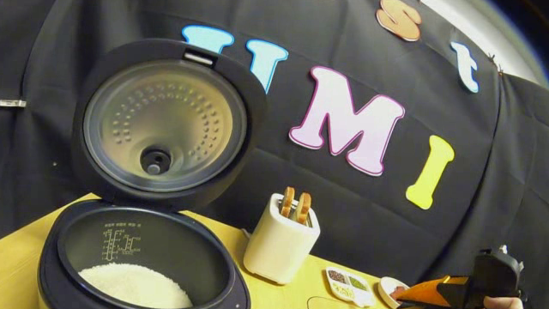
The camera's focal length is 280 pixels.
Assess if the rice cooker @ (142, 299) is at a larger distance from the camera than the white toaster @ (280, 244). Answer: No.
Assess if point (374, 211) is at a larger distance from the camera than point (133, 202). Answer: Yes.
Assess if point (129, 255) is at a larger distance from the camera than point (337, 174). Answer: No.
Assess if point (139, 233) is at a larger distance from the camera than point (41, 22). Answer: No.
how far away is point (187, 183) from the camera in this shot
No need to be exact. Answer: 373 mm.
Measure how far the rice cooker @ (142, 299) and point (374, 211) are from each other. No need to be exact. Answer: 844 mm.
